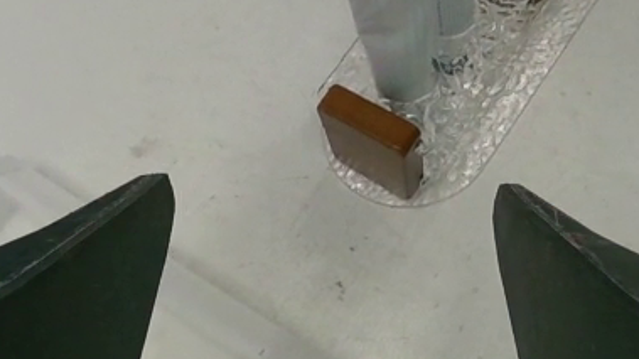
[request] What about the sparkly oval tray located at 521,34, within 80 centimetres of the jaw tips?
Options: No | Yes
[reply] Yes
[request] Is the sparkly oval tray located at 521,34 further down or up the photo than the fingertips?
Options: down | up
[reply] up
